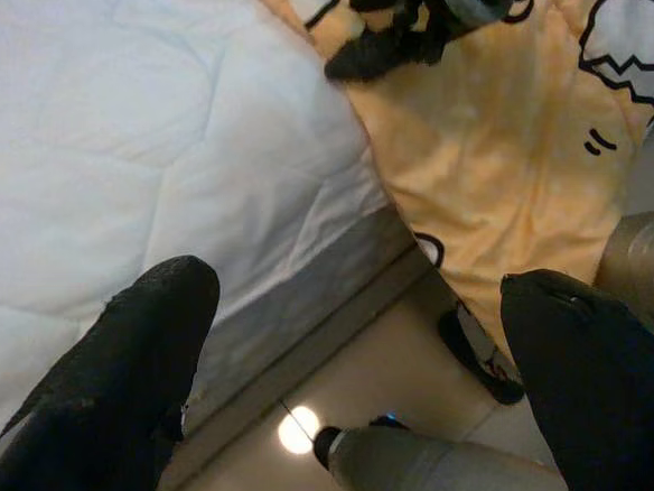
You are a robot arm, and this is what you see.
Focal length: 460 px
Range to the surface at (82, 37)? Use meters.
In this image, the depth of the surface at (82, 37) is roughly 0.33 m.
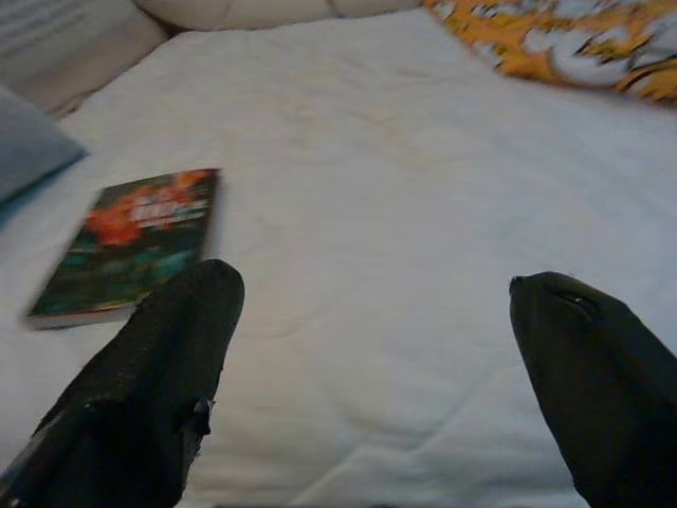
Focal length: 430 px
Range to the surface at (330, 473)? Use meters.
In this image, the depth of the surface at (330, 473) is roughly 0.29 m.
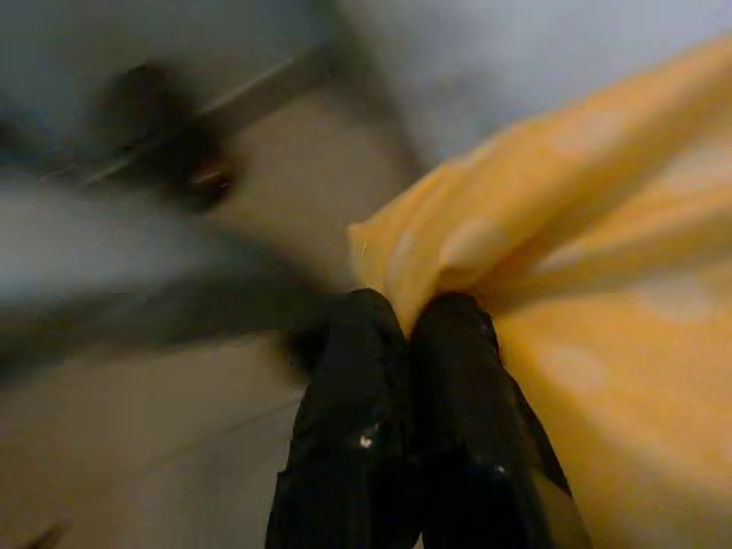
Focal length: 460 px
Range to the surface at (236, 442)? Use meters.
In this image, the depth of the surface at (236, 442) is roughly 0.83 m.
